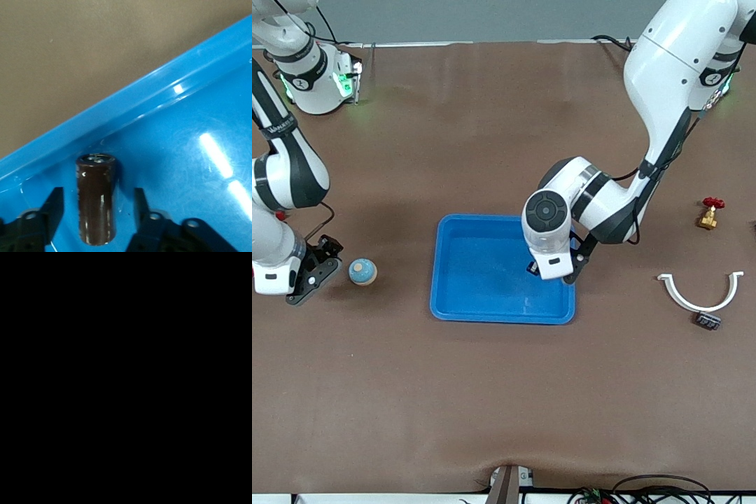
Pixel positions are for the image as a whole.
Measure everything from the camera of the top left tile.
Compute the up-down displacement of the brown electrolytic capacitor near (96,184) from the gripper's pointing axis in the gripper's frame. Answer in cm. Move 3.0 cm up.
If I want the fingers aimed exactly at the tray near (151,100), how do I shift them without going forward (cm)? Jog 3.5 cm to the right and 8.3 cm up.
